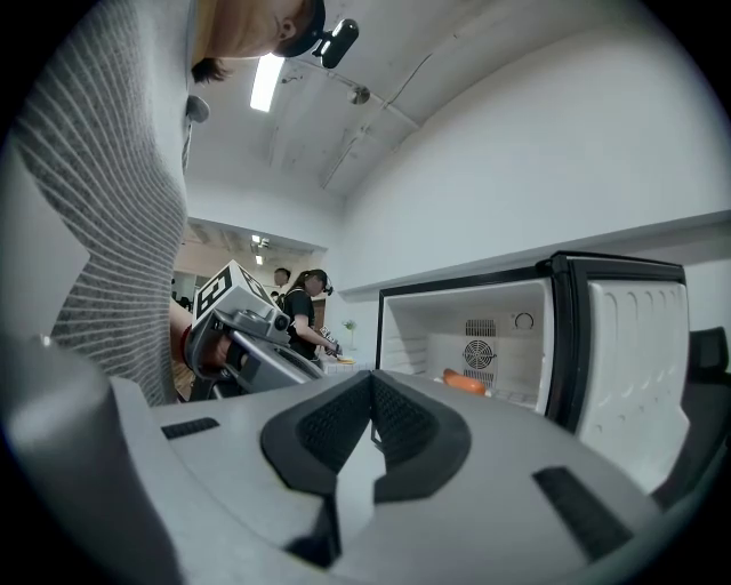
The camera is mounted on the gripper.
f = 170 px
Question: Estimate depth: the open fridge near [457, 287].
Answer: approx. 1.0 feet

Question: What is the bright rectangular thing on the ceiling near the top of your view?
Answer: A ceiling light

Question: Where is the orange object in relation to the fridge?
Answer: The orange object is at the front of the open fridge, near the bottom of its opening.

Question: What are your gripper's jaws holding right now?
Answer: Nothing

